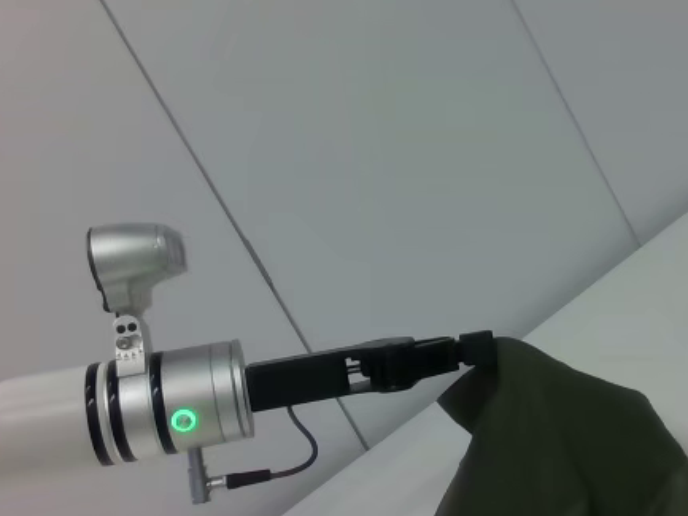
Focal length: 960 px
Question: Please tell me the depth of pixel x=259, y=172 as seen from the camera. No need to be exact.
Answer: 913mm

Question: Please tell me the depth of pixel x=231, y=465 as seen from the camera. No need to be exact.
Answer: 889mm

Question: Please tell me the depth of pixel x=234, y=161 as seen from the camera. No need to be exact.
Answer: 904mm

